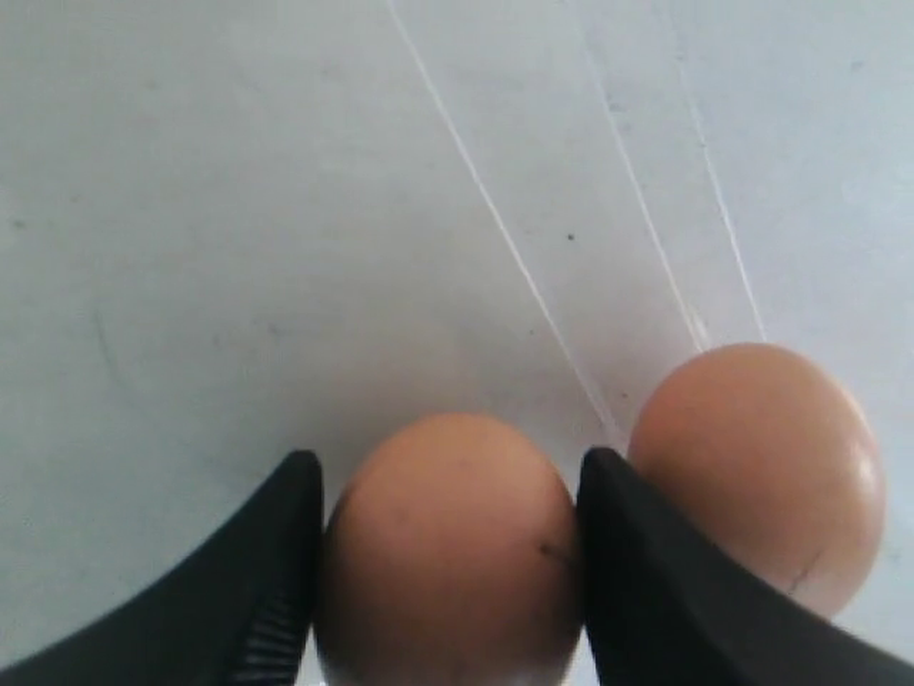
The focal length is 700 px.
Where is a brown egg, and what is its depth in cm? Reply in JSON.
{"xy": [452, 570], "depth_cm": 9.0}
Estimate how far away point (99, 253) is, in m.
0.106
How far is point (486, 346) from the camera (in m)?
0.133
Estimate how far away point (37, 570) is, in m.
0.121
